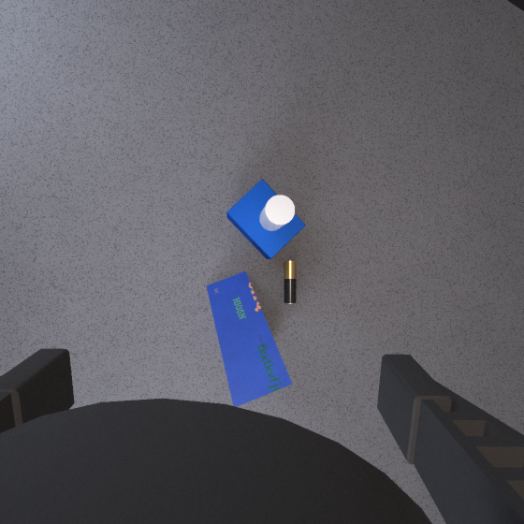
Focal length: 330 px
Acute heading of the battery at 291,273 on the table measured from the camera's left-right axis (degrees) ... 90°
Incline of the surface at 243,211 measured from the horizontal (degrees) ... 0°
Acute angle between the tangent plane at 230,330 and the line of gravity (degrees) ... 34°
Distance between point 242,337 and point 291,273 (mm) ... 107 mm
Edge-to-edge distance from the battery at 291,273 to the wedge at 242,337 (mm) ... 30 mm
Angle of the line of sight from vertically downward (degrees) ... 5°
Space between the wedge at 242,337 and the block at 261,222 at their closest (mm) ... 28 mm
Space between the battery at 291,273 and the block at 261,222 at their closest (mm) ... 16 mm
